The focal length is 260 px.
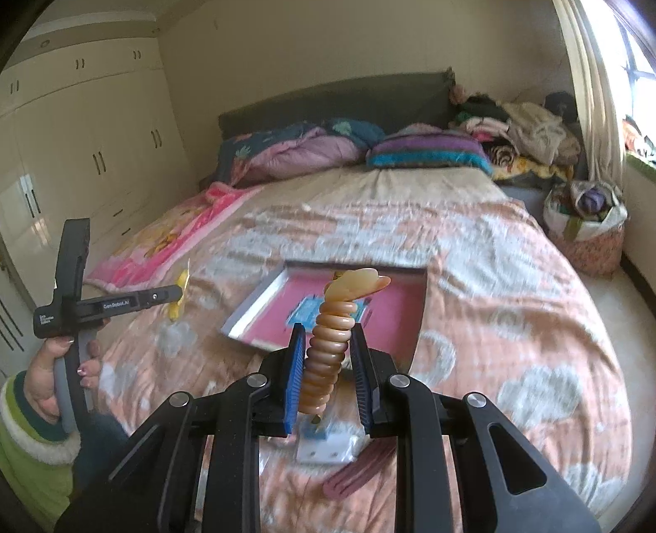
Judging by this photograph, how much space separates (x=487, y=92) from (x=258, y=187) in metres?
1.957

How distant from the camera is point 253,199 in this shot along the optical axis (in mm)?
1205

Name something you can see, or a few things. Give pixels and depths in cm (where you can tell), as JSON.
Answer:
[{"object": "headboard", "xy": [402, 100], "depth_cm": 164.4}, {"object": "maroon comb", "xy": [355, 478], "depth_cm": 20.4}, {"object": "amber ridged hair clip", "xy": [334, 328], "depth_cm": 12.0}, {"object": "wardrobe", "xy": [79, 132]}, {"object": "white card", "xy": [325, 447], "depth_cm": 24.0}]

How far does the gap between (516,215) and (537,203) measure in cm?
98.8

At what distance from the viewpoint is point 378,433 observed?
2.51 inches

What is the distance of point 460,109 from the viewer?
139.1 centimetres

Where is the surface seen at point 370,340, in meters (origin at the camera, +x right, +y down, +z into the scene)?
(0.062, 0.109, 0.364)

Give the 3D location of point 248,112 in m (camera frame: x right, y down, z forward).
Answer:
(-0.755, -1.462, 2.036)

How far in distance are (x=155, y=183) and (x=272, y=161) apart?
1.764 m

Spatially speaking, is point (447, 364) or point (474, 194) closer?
point (447, 364)

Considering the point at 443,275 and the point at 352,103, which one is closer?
the point at 443,275

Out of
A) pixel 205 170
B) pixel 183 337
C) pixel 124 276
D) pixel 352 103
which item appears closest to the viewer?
pixel 183 337

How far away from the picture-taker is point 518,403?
0.218 m

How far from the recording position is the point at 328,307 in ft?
0.411

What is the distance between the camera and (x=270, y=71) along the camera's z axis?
6.137 ft

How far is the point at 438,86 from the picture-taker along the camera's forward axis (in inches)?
58.89

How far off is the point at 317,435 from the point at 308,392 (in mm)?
187

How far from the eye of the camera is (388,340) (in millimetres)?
357
